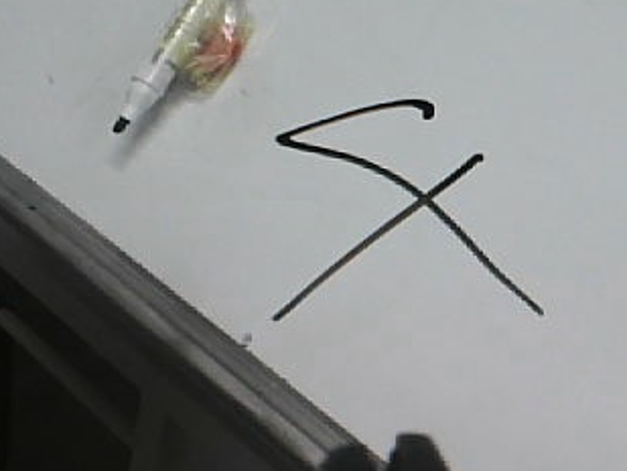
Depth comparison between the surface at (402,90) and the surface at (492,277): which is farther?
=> surface at (402,90)
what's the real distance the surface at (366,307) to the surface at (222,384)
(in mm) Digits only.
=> 63
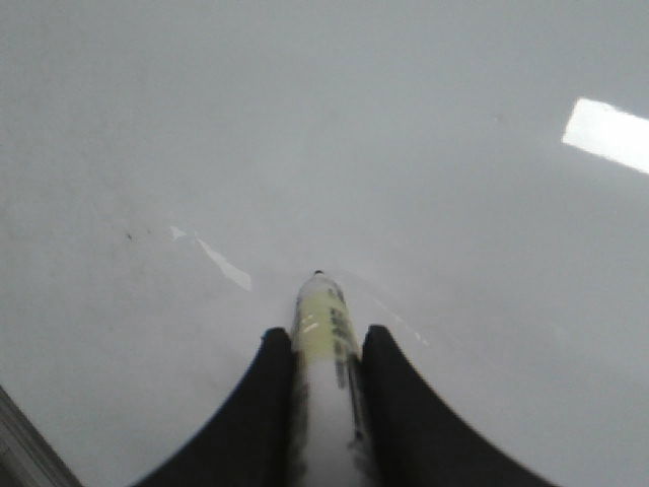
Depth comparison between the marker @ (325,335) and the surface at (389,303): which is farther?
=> surface at (389,303)
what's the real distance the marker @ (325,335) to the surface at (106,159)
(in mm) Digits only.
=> 169
